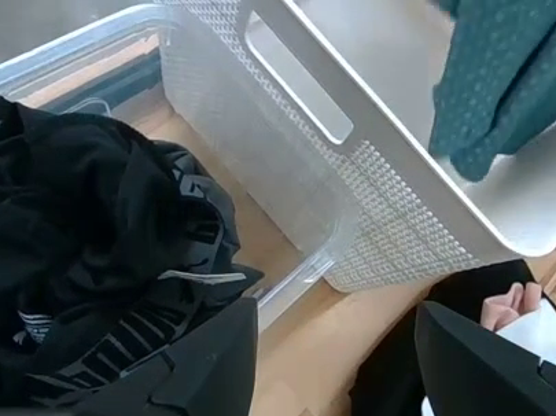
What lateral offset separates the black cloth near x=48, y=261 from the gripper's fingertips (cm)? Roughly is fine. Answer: left by 13 cm
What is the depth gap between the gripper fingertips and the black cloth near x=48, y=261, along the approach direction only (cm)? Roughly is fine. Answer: 9 cm
